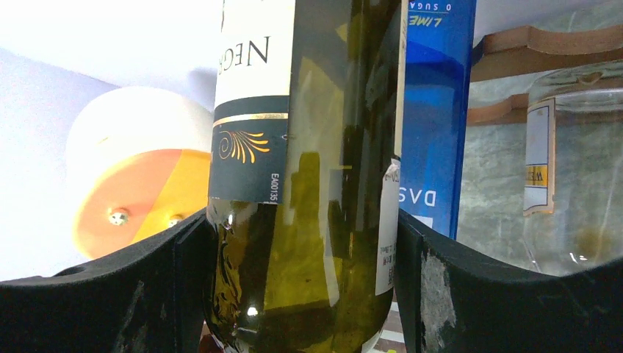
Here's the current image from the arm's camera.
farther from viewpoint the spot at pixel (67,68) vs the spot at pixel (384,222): spot at pixel (67,68)
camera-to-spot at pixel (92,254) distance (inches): 16.8
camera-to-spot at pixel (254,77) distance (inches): 3.9
